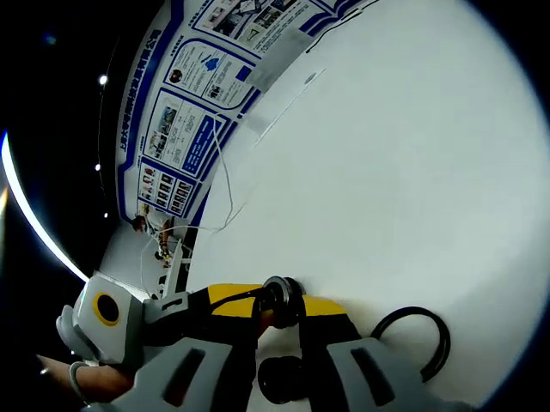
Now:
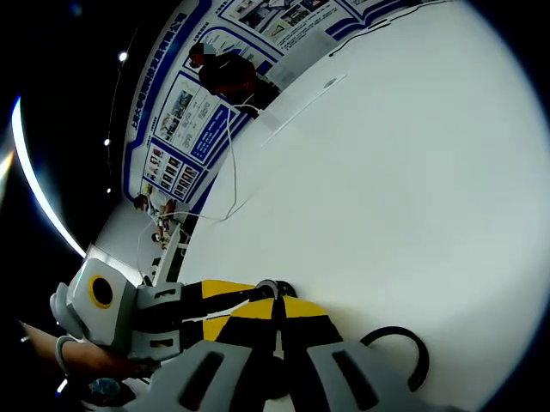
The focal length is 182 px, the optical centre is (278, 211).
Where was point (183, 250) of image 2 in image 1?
[187, 264]
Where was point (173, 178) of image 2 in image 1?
[168, 194]
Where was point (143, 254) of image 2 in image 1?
[148, 275]
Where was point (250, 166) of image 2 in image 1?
[242, 172]
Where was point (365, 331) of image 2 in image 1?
[377, 319]
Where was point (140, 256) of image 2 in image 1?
[145, 275]
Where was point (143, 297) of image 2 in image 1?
[151, 311]
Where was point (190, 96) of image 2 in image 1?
[174, 111]
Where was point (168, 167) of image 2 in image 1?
[161, 185]
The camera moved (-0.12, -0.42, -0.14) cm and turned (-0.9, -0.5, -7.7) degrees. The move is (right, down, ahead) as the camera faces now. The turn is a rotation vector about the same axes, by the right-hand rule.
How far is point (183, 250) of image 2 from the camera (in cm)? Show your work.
Same point in image 1: (187, 264)
Lens distortion: too large to triangulate
Estimated depth ≈ 190.9 cm
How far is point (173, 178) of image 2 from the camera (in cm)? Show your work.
Same point in image 1: (168, 194)
Lens distortion: too large to triangulate
Estimated depth ≈ 285.2 cm
